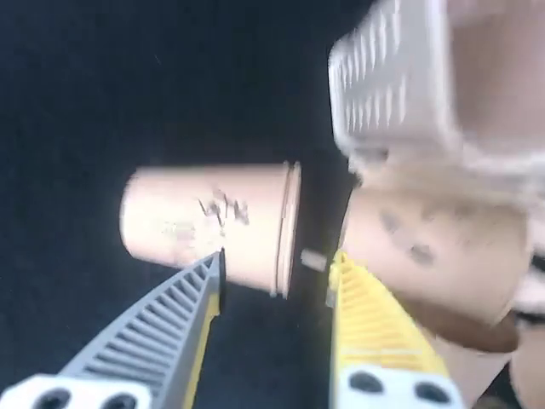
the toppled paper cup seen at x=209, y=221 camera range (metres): 0.219
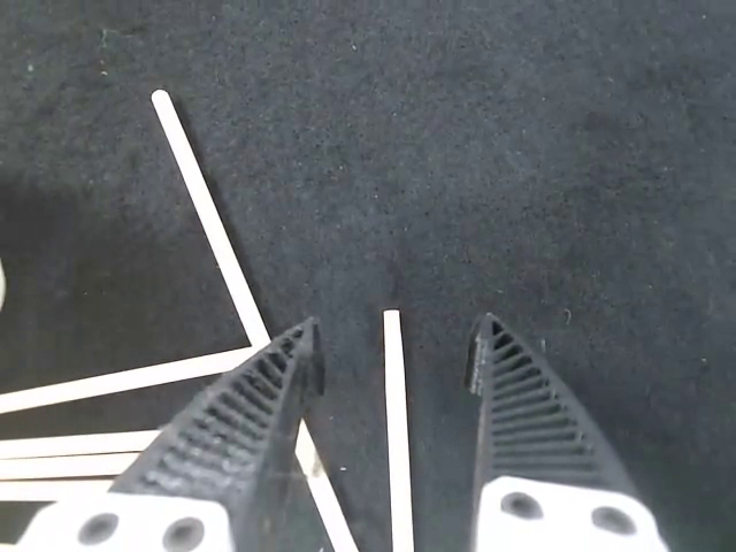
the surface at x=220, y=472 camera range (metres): 0.085
